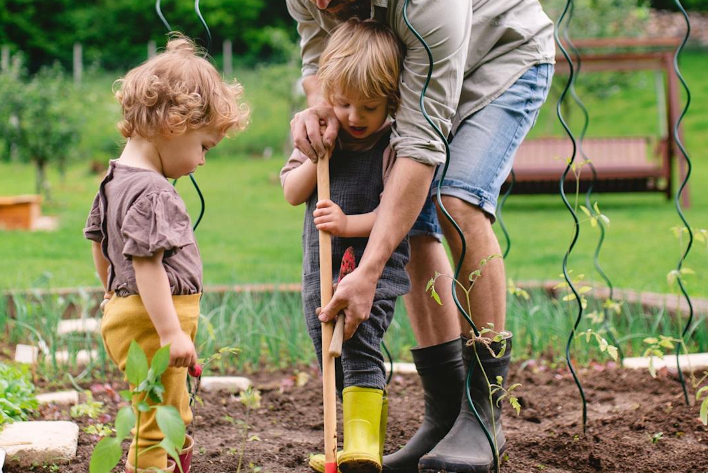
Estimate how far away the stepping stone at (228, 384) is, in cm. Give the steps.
Edge pixels: (199, 385), (252, 384)
Physical size ≈ 18.3 cm
Size in the image = √((252 - 199)² + (385 - 384)²) = 53 px
Focal length ≈ 830 px
Depth = focal length · physical size / size in the image = 830 · 18.3 / 53 = 286.6 cm
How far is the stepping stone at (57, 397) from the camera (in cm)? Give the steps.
Edge pixels: (36, 400), (79, 395)
Physical size ≈ 13.8 cm
Size in the image = √((79 - 36)² + (400 - 395)²) = 43 px
Depth = focal length · physical size / size in the image = 830 · 13.8 / 43 = 266.4 cm
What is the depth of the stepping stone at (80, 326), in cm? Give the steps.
Edge pixels: (56, 328), (99, 325)
Physical size ≈ 17.1 cm
Size in the image = √((99 - 56)² + (328 - 325)²) = 43 px
Depth = focal length · physical size / size in the image = 830 · 17.1 / 43 = 330.1 cm
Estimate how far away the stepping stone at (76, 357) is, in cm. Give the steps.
Edge pixels: (54, 359), (99, 357)
Physical size ≈ 16.4 cm
Size in the image = √((99 - 54)² + (359 - 357)²) = 45 px
Depth = focal length · physical size / size in the image = 830 · 16.4 / 45 = 302.5 cm
